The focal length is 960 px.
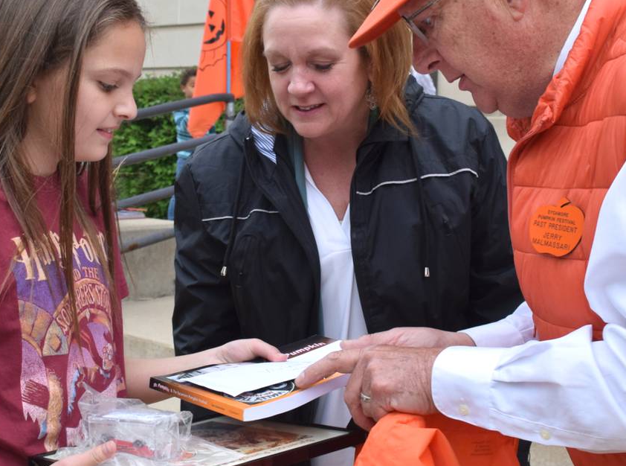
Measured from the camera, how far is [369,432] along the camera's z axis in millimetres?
1777

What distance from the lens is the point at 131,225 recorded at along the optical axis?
8020 mm

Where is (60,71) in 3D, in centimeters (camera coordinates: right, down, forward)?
(-48, -31, 184)

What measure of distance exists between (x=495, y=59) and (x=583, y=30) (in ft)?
0.64

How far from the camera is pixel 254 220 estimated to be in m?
2.27

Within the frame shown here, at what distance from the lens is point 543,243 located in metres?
1.57

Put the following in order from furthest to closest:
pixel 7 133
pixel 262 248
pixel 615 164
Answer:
pixel 262 248, pixel 7 133, pixel 615 164

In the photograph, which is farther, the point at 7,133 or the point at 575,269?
the point at 7,133

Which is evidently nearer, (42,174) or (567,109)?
(567,109)

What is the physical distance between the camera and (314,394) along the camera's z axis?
1.93 m

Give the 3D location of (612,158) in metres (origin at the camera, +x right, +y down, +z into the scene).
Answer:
(0.46, -0.11, 1.47)

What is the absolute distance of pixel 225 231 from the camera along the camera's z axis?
2.30m

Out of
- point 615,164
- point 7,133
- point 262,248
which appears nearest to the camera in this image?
point 615,164

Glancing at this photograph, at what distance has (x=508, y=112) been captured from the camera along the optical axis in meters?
1.81

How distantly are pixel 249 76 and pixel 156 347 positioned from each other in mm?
3508

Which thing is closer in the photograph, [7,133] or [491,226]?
[7,133]

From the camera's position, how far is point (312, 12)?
2.22 meters

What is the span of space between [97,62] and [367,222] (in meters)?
0.75

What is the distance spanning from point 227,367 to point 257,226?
36 cm

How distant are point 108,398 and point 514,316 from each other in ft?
3.17

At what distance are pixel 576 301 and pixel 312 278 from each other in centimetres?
83

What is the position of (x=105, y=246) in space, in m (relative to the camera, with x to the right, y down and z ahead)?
(-0.45, 0.03, 2.09)

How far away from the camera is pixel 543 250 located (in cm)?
157
